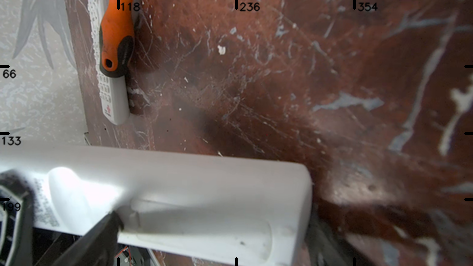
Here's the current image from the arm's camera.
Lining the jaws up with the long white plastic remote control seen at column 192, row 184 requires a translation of 0.005 m to the left and 0.023 m up.
